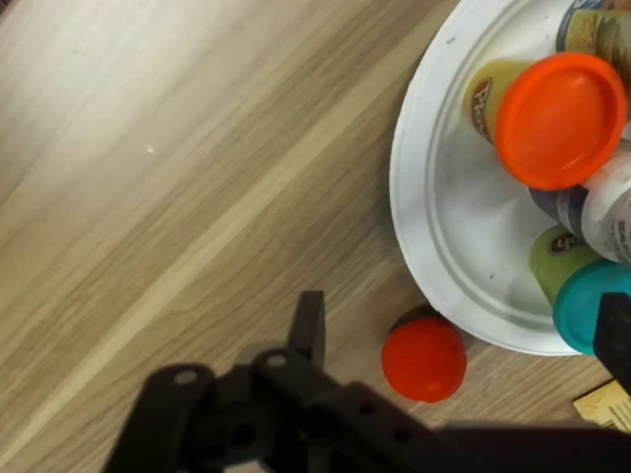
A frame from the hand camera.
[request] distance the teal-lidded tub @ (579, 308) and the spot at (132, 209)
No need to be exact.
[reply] 212 millimeters.
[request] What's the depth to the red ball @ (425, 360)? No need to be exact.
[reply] 244 millimeters.
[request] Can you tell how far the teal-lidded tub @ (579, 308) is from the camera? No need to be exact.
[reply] 218 millimeters.
